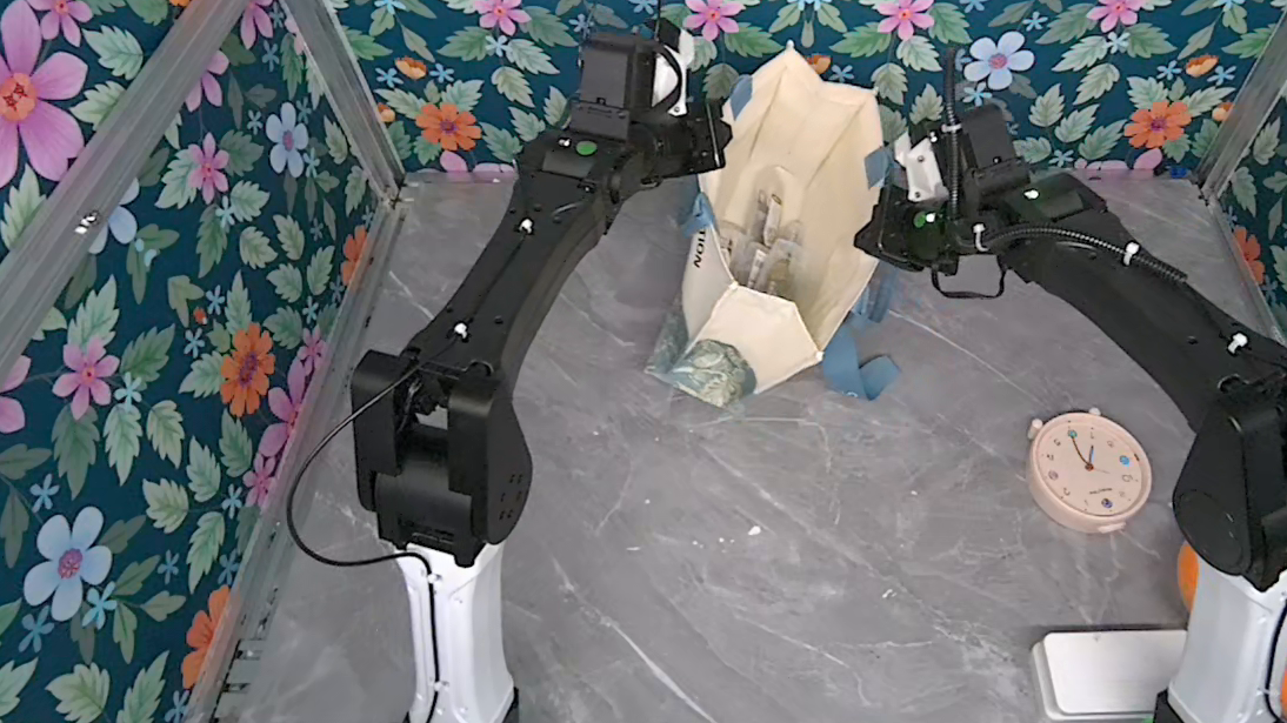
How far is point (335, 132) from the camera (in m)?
1.155
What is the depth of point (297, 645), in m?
0.845
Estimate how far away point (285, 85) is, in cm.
103.2
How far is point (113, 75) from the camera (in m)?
0.761
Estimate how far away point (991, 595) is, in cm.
86.9
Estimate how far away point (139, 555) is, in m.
0.802
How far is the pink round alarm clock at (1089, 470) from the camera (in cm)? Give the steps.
Edge pixels: (1089, 410), (1089, 530)
Actual span ≈ 13.1 cm
Span in the image = 530 - 410 = 120 px
Focal length ≈ 860 px
Depth = focal length × actual span / span in the image = 860 × 13.1 / 120 = 93.9 cm
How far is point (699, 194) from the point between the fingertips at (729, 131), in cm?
9.6
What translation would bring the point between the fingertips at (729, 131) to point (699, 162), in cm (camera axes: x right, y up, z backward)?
-2.6, -4.3, 9.1
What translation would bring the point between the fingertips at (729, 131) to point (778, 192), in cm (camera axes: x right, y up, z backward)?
5.5, -4.7, -21.9
